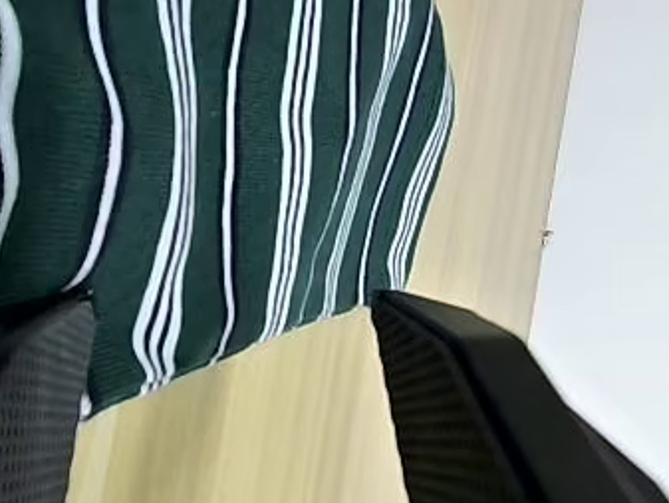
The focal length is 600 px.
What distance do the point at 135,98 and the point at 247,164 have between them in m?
0.04

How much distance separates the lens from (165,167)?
10.7 centimetres

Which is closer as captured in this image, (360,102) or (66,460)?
(66,460)

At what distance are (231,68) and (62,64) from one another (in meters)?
0.05

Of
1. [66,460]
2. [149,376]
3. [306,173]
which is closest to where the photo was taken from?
[66,460]

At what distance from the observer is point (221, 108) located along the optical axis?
122mm

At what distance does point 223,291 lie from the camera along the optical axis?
132mm

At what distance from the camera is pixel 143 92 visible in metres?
0.10

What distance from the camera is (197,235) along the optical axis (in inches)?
4.69

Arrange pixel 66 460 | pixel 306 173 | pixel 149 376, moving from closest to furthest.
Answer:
pixel 66 460 < pixel 149 376 < pixel 306 173

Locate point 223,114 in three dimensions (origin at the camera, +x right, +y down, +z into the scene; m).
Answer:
(-0.023, -0.029, 0.123)

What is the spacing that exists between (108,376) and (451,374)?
2.54 inches

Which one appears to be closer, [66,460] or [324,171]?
[66,460]

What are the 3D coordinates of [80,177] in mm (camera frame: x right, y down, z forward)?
(-39, -11, 89)

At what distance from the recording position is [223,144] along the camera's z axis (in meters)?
0.12

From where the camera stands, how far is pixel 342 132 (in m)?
0.17

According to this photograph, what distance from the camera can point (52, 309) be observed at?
8.4cm

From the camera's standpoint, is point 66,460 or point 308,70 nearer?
point 66,460

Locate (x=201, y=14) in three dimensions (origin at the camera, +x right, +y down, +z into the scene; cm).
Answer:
(-2.5, -4.4, 11.0)

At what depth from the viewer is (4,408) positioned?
6.5cm

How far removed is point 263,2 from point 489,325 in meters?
0.08

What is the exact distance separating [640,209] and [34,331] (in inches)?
23.70
